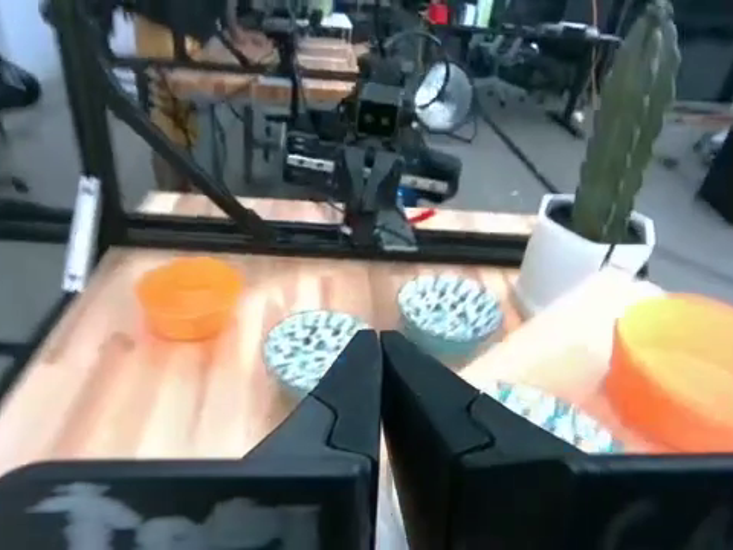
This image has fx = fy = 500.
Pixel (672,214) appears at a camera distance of 292.0 cm.
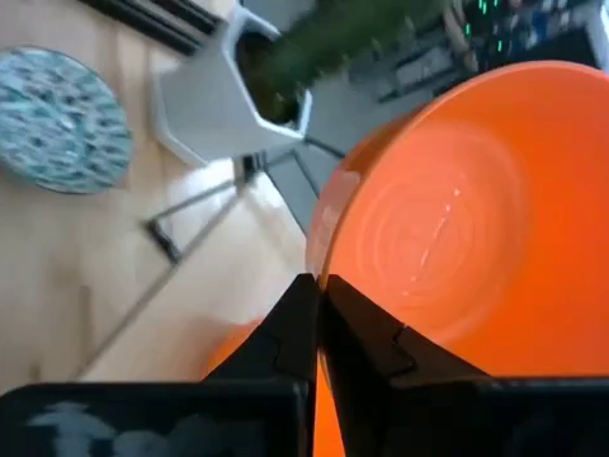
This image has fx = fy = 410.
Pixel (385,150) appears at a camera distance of 10.8 cm.
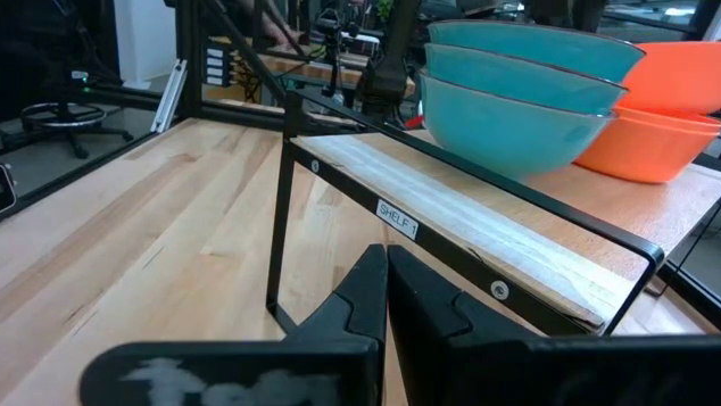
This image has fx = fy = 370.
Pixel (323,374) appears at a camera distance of 3.4 cm.
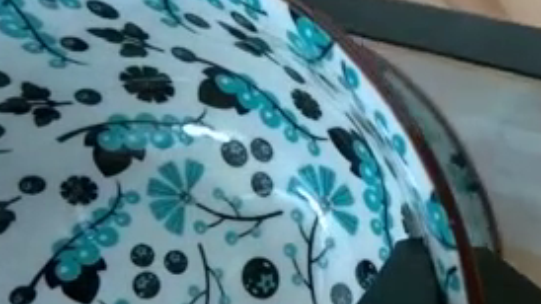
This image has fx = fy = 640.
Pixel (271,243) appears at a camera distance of 15.2 cm.
